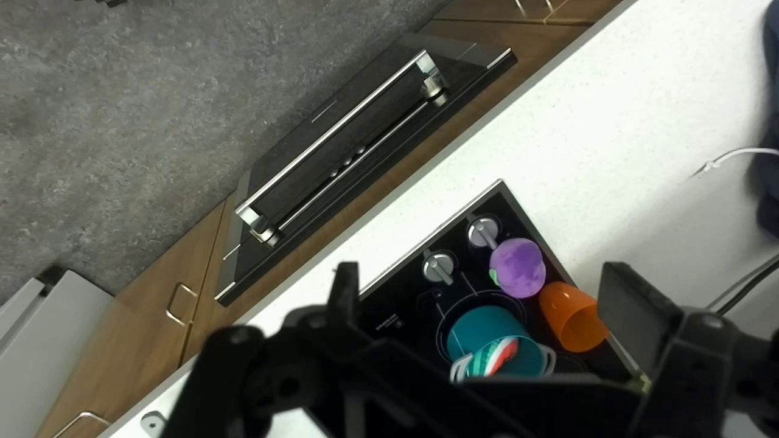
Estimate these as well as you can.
If the purple ball were dragged vertically to the bottom of the photo, would the bottom-left quarter contain it?
no
Is there more horizontal room between the purple ball and the right edge of the photo than between it and the left edge?
no
If this photo were rotated 360 degrees, which side would the orange cup be on, left or right?
right
